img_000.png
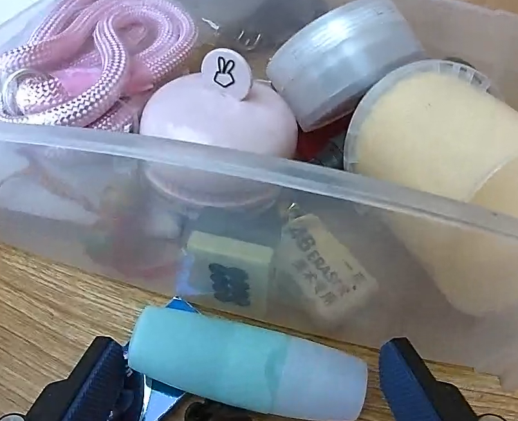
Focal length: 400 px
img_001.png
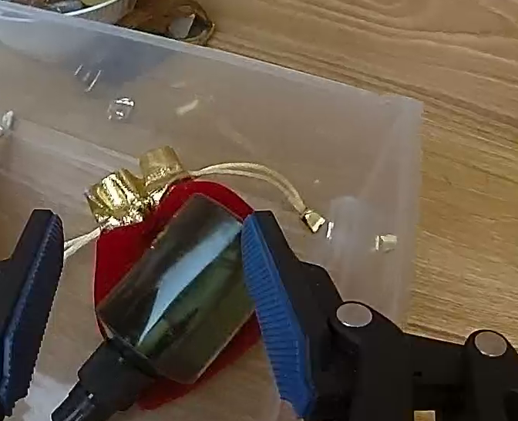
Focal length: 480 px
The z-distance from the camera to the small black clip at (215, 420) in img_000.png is 10.2 cm.
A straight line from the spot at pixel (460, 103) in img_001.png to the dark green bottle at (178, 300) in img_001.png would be 23.5 cm long.
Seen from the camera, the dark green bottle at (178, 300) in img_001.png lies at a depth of 13.8 cm.
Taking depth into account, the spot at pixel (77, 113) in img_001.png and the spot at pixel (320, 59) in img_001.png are 15.6 cm apart.
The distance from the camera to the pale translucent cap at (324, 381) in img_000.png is 10.2 cm.
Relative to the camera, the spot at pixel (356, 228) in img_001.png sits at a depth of 19.8 cm.
